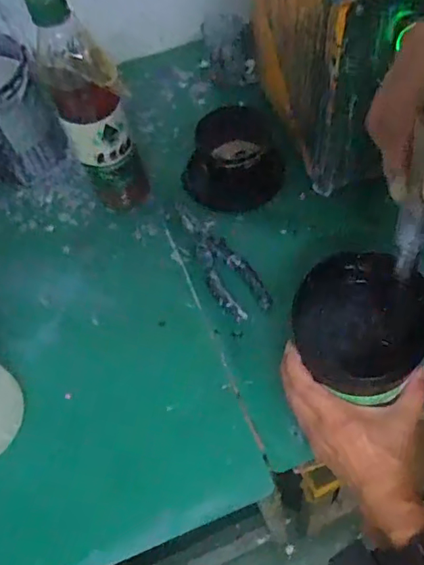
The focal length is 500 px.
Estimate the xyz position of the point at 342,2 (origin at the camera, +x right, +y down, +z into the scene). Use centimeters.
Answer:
(11.2, -22.7, 46.1)

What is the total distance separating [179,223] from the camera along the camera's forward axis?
0.634 metres

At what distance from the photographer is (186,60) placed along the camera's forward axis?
2.719 feet

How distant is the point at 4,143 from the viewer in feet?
2.146

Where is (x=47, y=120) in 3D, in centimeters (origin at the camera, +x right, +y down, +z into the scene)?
(-18.4, -17.8, 65.7)

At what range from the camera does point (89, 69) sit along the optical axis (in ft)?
1.720

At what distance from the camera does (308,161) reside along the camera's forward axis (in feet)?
2.102

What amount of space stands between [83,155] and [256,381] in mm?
297

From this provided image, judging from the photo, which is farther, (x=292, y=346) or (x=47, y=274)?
(x=47, y=274)

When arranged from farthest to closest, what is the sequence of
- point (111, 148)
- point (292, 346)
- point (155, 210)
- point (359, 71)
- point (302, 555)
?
point (302, 555), point (155, 210), point (111, 148), point (359, 71), point (292, 346)

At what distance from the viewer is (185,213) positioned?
25.46 inches

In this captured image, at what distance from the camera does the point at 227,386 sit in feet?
1.664

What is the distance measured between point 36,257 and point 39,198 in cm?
8.6

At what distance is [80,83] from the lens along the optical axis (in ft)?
1.715

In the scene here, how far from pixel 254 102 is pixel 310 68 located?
242mm

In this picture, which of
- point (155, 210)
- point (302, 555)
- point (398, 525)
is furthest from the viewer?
point (302, 555)

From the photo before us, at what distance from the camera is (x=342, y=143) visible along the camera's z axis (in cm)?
63.2

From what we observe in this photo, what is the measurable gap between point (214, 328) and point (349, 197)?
0.794 feet

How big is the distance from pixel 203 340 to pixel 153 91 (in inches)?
16.90

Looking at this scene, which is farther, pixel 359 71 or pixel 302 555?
pixel 302 555

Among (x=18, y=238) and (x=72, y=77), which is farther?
(x=18, y=238)

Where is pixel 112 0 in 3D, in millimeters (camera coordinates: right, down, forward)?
(-126, -366, 787)

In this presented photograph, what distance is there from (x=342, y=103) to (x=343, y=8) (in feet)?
0.300
